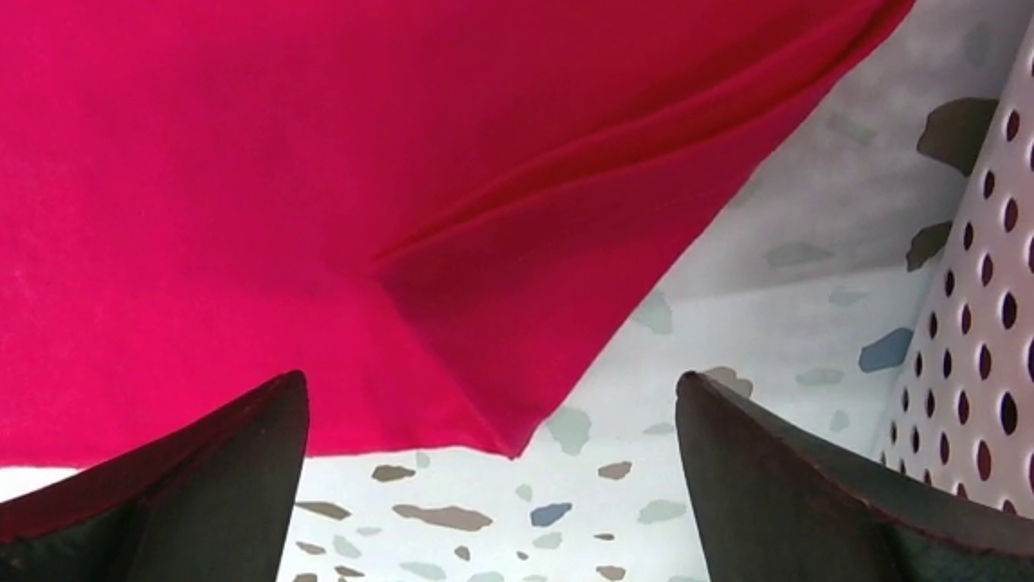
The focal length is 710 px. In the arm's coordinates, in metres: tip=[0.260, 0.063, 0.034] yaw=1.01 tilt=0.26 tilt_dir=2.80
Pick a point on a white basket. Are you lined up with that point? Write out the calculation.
White basket: at (973, 413)
Going straight down, the gripper lands at: (498, 315)
Error right in the picture ~ 0.086 m
Error up in the picture ~ 0.015 m (as if seen from straight overhead; perspective puts the point's pixel below the landing spot)
Picture right, in the arm's axes = (cos(yaw), sin(yaw)) = (cos(1.01), sin(1.01)) = (0.532, 0.847)
Picture up, in the arm's axes = (-sin(yaw), cos(yaw)) = (-0.847, 0.532)
Move = error right * picture right + error up * picture up = 0.086 * (0.532, 0.847) + 0.015 * (-0.847, 0.532) = (0.033, 0.081) m
Target = tip + move = (0.260, 0.063) + (0.033, 0.081) = (0.293, 0.144) m
Distance to move = sqrt(0.033**2 + 0.081**2) = 0.087 m
Lined up (within 0.02 m)? 0.087 >= 0.02, so no
